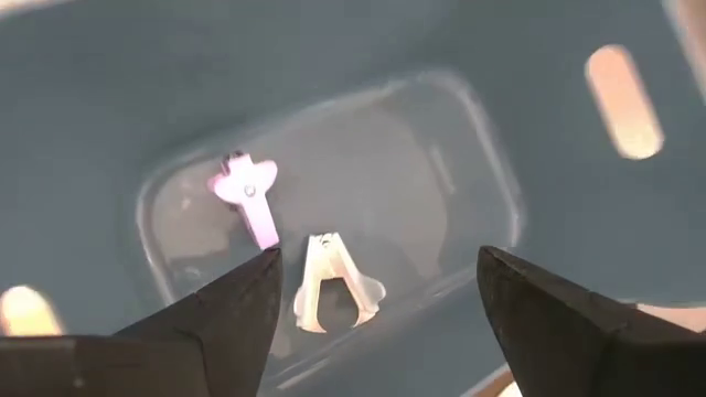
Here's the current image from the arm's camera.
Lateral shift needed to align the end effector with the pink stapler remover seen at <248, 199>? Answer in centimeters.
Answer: 6.3 cm left
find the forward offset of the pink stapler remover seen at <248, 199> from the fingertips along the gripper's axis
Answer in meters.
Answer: 0.078 m
